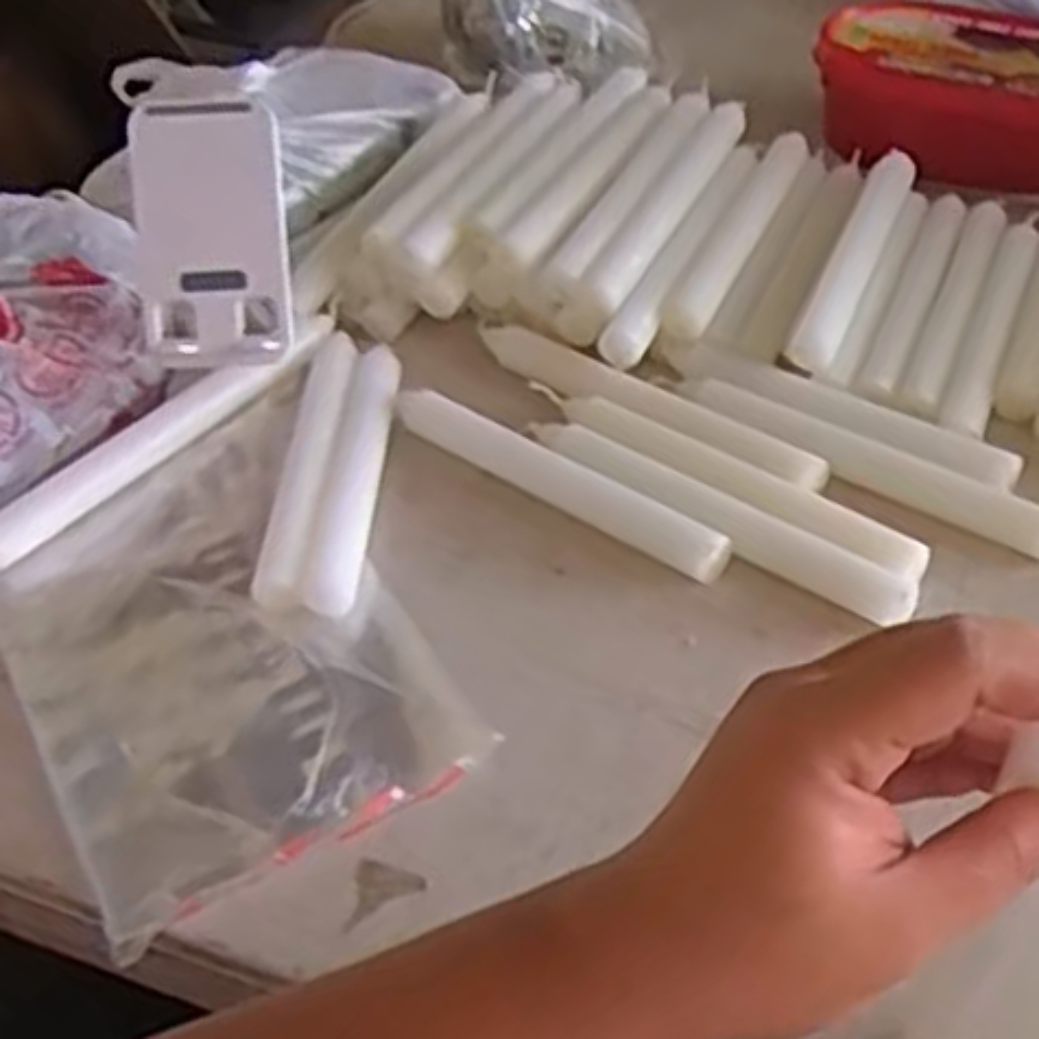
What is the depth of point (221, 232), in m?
0.600
